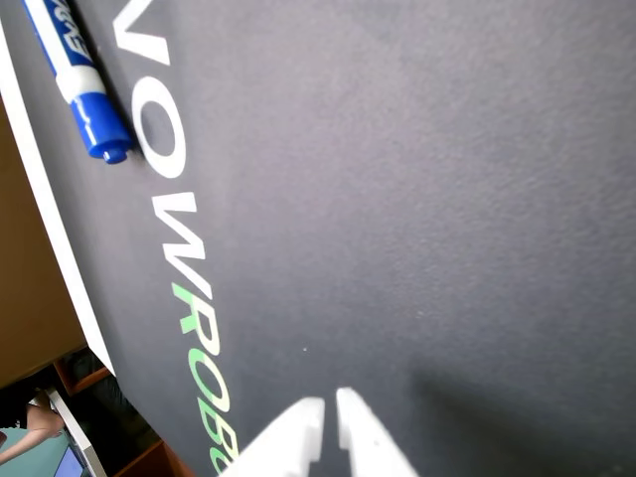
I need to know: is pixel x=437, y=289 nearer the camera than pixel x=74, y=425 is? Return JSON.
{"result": true}

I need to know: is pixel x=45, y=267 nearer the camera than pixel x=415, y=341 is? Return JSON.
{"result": false}

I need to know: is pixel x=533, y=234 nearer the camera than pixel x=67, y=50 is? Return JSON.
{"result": true}

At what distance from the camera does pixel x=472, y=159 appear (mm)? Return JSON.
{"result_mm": 66}

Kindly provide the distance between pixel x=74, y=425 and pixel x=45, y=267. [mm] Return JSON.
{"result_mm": 1339}

